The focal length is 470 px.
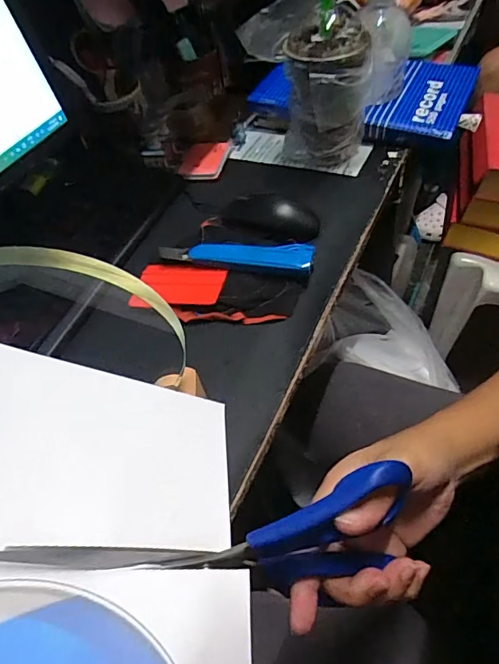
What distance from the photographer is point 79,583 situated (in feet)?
0.765

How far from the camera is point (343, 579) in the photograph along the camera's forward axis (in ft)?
0.899

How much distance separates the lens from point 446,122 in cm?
60.0

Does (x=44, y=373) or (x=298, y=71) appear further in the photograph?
(x=298, y=71)

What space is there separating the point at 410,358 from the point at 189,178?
0.474 meters

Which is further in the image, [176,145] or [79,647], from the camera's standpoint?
[176,145]

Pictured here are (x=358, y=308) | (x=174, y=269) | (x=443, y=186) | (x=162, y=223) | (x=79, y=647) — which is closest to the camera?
(x=79, y=647)

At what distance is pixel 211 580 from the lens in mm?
247

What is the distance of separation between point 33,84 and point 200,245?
29.8 cm

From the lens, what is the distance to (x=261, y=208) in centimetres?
53.8

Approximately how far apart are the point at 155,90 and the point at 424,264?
0.936m

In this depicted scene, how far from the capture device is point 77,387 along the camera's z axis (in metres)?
0.294

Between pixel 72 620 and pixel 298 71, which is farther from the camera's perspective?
pixel 298 71

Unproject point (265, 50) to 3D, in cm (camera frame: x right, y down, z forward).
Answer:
(1.9, -33.7, 55.2)

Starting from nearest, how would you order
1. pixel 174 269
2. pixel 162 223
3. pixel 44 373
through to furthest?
1. pixel 44 373
2. pixel 174 269
3. pixel 162 223

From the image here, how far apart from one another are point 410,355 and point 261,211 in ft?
1.389

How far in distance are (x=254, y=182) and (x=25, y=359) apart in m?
0.415

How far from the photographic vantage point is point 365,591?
0.265m

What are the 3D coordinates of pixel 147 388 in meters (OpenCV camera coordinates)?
(-0.067, 0.037, 0.315)

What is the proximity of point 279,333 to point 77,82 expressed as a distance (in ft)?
1.340

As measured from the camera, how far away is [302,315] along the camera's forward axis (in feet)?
1.585

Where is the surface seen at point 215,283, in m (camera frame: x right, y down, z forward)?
(-0.035, -0.051, 0.485)

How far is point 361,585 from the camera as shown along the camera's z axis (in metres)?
0.268
